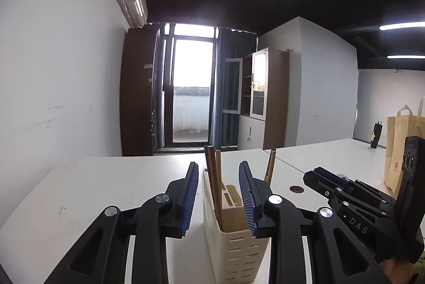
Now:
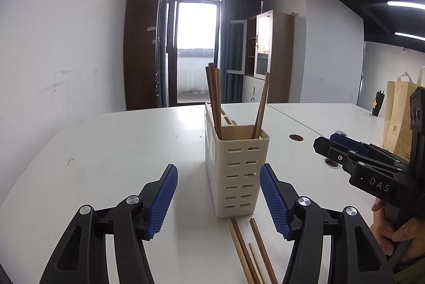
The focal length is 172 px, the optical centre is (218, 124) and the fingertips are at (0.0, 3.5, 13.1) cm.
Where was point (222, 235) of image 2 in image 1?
out of view
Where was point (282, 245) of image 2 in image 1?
out of view
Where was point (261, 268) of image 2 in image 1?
out of view
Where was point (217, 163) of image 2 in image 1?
[218, 247]
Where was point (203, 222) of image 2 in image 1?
out of view
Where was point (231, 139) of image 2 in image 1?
[232, 230]
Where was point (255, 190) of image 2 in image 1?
[256, 264]
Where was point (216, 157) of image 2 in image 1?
[217, 242]
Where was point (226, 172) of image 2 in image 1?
[228, 255]
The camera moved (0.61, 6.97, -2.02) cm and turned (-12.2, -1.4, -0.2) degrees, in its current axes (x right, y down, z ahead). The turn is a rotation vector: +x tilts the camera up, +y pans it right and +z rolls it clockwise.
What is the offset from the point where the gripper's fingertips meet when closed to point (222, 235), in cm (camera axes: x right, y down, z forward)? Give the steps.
Match in image 1: out of view, so can't triangulate
Depth by eye ~ 24.9 cm
Right of the camera ~ 0.7 cm
Down from the camera ~ 18.9 cm
Offset = (right, down, depth) - fingertips = (0.7, 18.9, 24.9) - (0.0, 3.5, 13.1) = (0.7, 15.4, 11.8) cm
Is that point where the fingertips would close? no
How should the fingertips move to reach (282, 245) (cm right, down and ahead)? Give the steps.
Match in image 1: out of view, so can't triangulate
Depth by eye ~ 22.4 cm
Right of the camera ~ 10.9 cm
Down from the camera ~ 20.5 cm
Offset = (right, down, depth) - fingertips = (10.9, 20.5, 22.4) - (0.0, 3.5, 13.1) = (10.9, 17.0, 9.3) cm
Is that point where the fingertips would close? no
